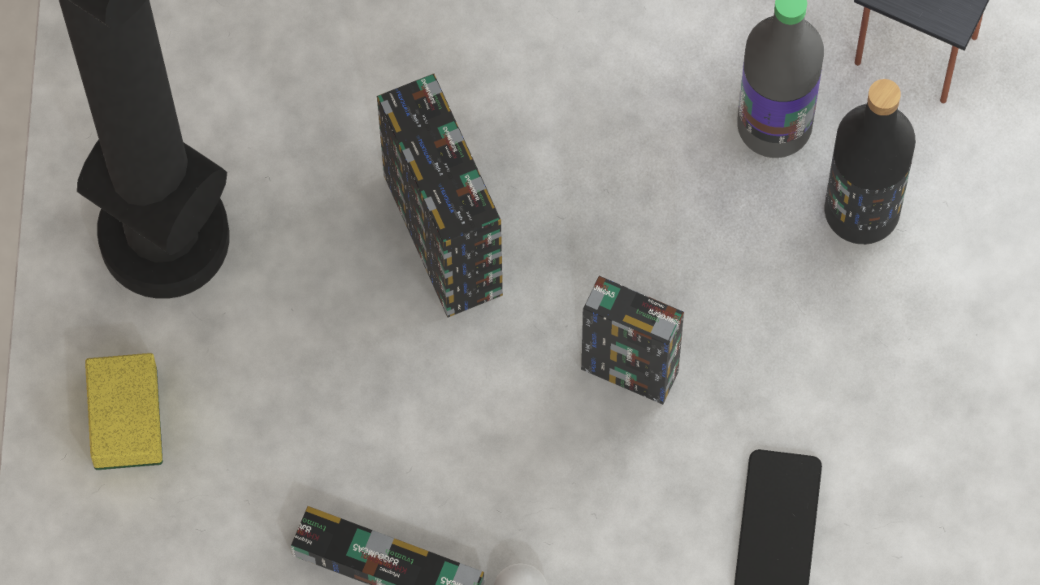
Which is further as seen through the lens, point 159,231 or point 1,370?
point 1,370

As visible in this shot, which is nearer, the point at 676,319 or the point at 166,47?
the point at 676,319

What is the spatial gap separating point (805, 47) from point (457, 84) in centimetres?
40.7

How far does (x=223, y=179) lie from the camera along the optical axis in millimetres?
4290

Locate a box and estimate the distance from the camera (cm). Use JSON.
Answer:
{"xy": [374, 555], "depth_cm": 427.8}

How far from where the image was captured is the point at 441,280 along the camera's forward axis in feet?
14.20

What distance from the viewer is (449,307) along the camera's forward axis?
4374mm

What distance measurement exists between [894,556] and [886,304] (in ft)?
0.85

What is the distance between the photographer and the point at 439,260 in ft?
14.03

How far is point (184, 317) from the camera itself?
4.40 m

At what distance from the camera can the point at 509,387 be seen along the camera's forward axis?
4.38 meters

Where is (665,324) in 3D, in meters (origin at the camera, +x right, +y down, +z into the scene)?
(0.138, 0.030, 4.207)

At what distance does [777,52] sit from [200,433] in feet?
2.22

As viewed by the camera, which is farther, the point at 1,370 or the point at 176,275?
the point at 1,370

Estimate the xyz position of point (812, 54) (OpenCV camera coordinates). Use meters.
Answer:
(0.280, -0.228, 4.268)

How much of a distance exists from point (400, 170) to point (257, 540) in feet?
1.26

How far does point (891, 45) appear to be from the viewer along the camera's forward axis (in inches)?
177.06

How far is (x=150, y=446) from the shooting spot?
4.32m
